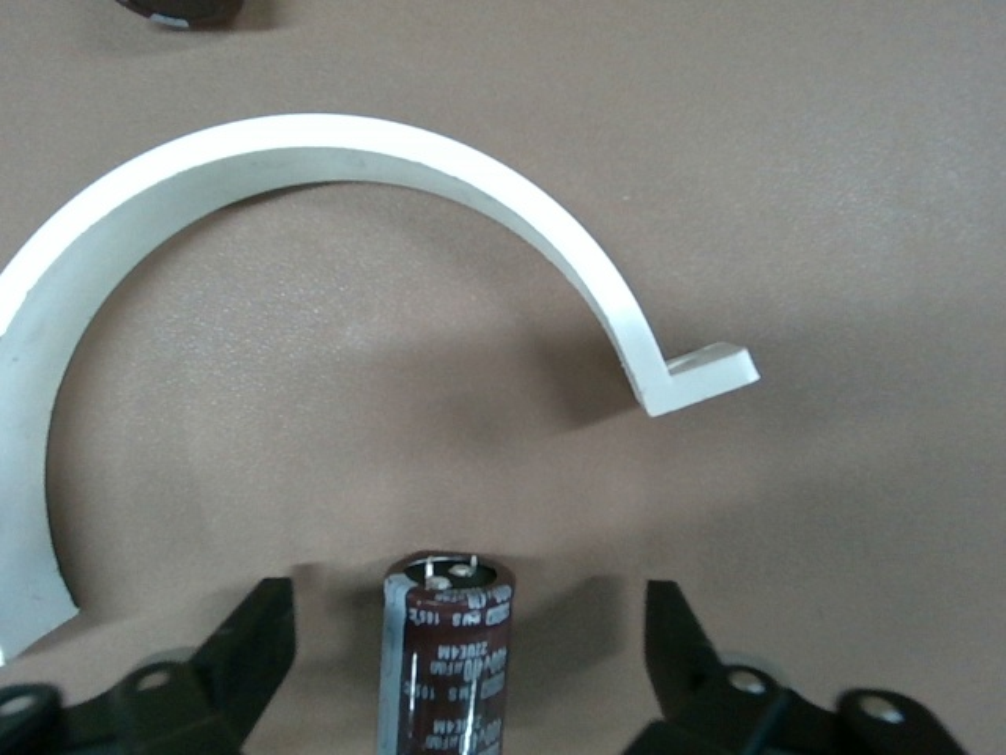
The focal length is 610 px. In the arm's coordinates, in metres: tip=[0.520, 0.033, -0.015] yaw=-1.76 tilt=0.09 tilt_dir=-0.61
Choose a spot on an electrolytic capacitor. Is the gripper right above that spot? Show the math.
Electrolytic capacitor: at (448, 661)
Where the gripper would land: (469, 614)
Offset right in the picture ≈ -0.003 m
Offset up in the picture ≈ 0.004 m
Picture right, in the arm's axes = (cos(yaw), sin(yaw)) = (cos(-1.76), sin(-1.76)) = (-0.188, -0.982)
Picture up, in the arm's axes = (-sin(yaw), cos(yaw)) = (0.982, -0.188)
Move = offset right × picture right + offset up × picture up = -0.003 × (-0.188, -0.982) + 0.004 × (0.982, -0.188) = (0.004, 0.002) m
New position = tip + move = (0.520, 0.033) + (0.004, 0.002) = (0.524, 0.035) m
Length of the move = √(0.004² + 0.002²) = 0.004 m
Lined up (within 0.02 m)? 0.004 < 0.02, so yes
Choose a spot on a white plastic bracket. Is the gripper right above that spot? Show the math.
White plastic bracket: at (362, 150)
Where the gripper would land: (469, 614)
Offset right in the picture ≈ -0.019 m
Offset up in the picture ≈ 0.111 m
Picture right, in the arm's axes = (cos(yaw), sin(yaw)) = (cos(-1.76), sin(-1.76)) = (-0.188, -0.982)
Picture up, in the arm's axes = (-sin(yaw), cos(yaw)) = (0.982, -0.188)
Move = offset right × picture right + offset up × picture up = -0.019 × (-0.188, -0.982) + 0.111 × (0.982, -0.188) = (0.113, -0.002) m
New position = tip + move = (0.520, 0.033) + (0.113, -0.002) = (0.633, 0.031) m
Length of the move = √(0.113² + (-0.002)²) = 0.113 m
Lined up (within 0.02 m)? 0.113 ≥ 0.02, so no
